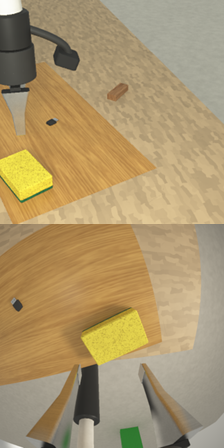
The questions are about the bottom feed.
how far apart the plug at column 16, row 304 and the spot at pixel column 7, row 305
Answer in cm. It comes to 3.5 cm.
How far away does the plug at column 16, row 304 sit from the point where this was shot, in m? Roughly 0.194 m.
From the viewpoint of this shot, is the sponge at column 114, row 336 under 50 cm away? Yes.
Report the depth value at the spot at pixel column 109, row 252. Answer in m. It's roughly 0.190 m from the lens.
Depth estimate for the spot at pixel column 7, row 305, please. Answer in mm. Around 196 mm.
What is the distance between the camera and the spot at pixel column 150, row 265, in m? Close to 0.208 m.
